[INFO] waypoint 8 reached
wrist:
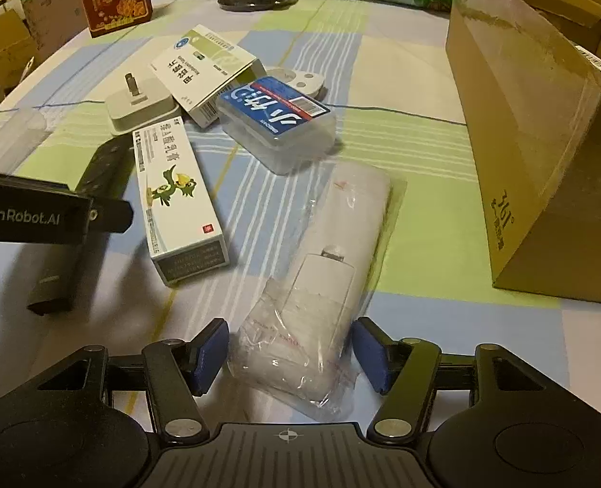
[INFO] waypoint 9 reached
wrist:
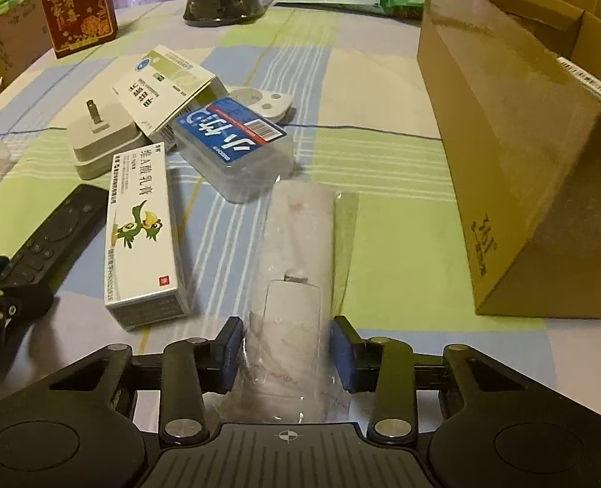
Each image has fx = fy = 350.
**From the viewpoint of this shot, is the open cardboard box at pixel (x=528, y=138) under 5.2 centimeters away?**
no

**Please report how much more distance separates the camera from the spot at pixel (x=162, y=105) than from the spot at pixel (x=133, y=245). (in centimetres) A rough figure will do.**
8 centimeters

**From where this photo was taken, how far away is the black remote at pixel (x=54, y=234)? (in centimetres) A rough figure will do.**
19 centimeters

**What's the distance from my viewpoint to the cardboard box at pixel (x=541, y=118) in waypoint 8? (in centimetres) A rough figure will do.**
13 centimeters

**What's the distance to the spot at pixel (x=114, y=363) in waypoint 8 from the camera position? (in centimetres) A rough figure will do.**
8 centimeters

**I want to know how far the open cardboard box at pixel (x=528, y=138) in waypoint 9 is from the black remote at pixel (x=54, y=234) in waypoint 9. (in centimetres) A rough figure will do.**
26 centimeters

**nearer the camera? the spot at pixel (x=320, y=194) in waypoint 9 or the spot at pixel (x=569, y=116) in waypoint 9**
the spot at pixel (x=569, y=116) in waypoint 9

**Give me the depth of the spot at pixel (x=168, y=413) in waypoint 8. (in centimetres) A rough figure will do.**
6 centimeters

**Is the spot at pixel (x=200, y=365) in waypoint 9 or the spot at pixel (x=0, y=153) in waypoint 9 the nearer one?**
the spot at pixel (x=200, y=365) in waypoint 9

